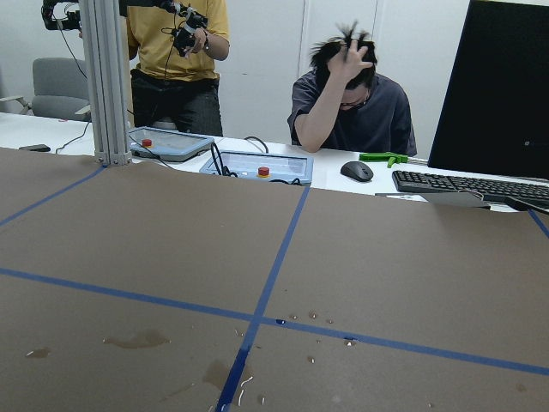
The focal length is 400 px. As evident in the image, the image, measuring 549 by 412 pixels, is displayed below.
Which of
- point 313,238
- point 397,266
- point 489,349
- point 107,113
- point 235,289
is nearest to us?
point 489,349

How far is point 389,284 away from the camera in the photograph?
0.481 meters

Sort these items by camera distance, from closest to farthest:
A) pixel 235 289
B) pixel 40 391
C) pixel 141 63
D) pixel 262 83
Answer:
pixel 40 391, pixel 235 289, pixel 141 63, pixel 262 83

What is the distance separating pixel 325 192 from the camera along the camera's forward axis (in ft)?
2.454

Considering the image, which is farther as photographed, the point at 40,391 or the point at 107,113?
the point at 107,113

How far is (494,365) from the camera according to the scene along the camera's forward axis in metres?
0.368

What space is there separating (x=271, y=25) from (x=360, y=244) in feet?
7.414

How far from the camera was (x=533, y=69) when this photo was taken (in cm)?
72.9

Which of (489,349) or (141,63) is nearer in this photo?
(489,349)

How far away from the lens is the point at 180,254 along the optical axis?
51.6cm

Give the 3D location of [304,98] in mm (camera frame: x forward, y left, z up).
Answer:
(1364, -104, 366)

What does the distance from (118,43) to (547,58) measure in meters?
0.786

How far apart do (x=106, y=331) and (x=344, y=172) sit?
0.897 meters

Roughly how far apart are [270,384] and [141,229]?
1.062ft

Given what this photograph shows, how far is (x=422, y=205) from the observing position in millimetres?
714

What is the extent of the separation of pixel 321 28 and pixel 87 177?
2.090 m

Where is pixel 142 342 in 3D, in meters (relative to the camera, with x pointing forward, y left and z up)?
(0.370, 0.124, -0.129)

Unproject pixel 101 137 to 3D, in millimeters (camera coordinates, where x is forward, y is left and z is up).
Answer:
(778, 340, 131)

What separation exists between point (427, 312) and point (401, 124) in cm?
109.0

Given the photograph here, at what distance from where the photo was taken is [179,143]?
126.0 centimetres

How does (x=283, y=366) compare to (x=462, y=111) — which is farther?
(x=462, y=111)

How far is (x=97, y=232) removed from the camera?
1.818ft

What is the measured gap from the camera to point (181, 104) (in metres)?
1.849
